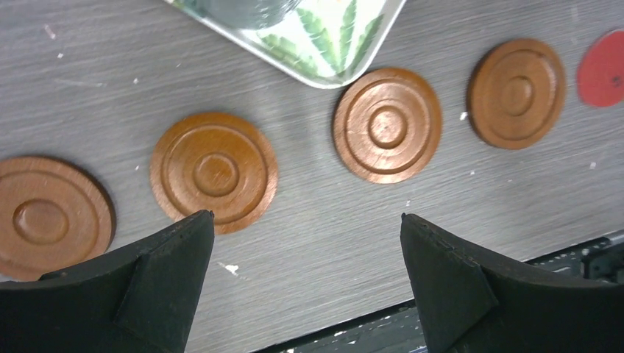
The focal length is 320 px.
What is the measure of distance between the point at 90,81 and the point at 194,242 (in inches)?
8.39

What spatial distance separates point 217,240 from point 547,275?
27.5 cm

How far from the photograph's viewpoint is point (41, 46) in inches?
9.55

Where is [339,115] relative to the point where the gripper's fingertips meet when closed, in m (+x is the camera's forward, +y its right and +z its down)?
(0.139, 0.028, -0.075)

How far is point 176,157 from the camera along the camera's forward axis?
0.269m

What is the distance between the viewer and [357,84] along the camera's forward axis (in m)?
0.285

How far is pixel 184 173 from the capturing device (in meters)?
0.274

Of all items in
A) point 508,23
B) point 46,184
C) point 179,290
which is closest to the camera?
point 179,290

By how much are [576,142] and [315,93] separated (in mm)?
307

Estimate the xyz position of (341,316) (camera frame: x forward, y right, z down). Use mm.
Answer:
(348, 32, 152)

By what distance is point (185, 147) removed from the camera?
26.9cm

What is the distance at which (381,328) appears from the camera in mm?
361

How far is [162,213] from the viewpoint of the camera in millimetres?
287

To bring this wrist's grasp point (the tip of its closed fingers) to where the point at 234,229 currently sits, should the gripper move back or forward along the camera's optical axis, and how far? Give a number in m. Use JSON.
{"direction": "forward", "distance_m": 0.142}

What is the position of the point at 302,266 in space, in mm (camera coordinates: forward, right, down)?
(326, -10, 90)

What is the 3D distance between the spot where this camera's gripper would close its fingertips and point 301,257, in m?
0.185

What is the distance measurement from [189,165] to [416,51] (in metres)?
0.233

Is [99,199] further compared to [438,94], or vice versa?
[438,94]

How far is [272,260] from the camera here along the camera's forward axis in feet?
1.043

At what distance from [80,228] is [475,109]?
0.379 m

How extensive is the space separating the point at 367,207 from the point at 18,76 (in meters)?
0.315

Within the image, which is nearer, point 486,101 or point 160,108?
point 160,108

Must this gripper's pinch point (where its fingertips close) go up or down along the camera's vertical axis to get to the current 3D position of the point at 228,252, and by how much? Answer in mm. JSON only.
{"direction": "down", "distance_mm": 54}

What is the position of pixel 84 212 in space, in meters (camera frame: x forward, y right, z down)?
(0.266, -0.192, 0.029)

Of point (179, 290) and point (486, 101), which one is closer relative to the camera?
point (179, 290)

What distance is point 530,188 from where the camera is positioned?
359mm

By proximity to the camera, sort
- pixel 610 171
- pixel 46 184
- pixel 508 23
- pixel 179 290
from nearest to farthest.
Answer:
pixel 179 290 → pixel 46 184 → pixel 508 23 → pixel 610 171
